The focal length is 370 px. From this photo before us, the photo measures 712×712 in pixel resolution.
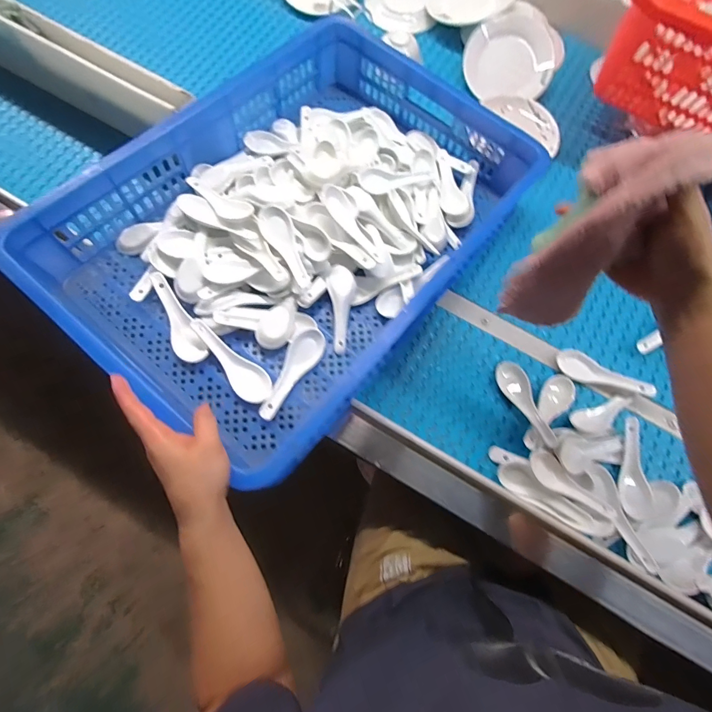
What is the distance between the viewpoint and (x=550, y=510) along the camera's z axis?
0.466 metres

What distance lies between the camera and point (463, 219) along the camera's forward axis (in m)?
0.564

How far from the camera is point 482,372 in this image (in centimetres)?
52.6

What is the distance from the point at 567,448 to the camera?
1.542 ft

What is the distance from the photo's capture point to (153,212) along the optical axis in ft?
1.764

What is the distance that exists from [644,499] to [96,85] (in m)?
0.938

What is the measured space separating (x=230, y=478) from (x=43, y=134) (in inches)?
27.45

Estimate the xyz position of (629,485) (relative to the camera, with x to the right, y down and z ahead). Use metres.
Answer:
(0.358, 0.170, 0.486)

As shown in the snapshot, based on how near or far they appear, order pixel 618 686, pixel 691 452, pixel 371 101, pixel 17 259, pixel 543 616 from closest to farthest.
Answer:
pixel 618 686 → pixel 691 452 → pixel 17 259 → pixel 543 616 → pixel 371 101

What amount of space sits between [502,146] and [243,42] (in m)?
0.534

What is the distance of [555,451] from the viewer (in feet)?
1.557

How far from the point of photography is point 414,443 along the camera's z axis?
0.468m

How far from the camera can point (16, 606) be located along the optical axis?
1.210 metres

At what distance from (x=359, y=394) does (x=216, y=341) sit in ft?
0.651

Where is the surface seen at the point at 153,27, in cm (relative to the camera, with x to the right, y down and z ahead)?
(-38.1, -61.9, 70.0)

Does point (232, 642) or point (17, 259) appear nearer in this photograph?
point (232, 642)

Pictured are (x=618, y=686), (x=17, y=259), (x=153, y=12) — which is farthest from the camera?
(x=153, y=12)

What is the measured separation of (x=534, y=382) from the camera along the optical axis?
20.75 inches

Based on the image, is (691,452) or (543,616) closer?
(691,452)

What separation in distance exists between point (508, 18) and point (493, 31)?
34mm

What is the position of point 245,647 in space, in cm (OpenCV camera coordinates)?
(-9.9, 26.1, 33.7)

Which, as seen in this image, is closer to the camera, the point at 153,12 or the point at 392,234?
the point at 392,234

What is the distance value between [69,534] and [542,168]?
1609 millimetres
